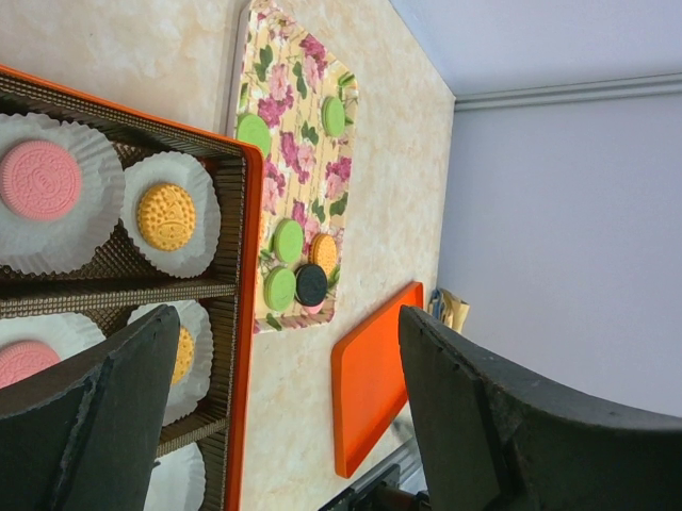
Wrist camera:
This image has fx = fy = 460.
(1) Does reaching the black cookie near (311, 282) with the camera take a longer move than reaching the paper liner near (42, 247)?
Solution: yes
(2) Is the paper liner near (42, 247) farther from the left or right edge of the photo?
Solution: right
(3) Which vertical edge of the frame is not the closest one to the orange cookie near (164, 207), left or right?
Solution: right
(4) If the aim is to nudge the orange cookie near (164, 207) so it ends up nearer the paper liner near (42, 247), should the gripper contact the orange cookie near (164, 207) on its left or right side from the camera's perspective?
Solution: right
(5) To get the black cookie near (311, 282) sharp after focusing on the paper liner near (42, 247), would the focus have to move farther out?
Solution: yes
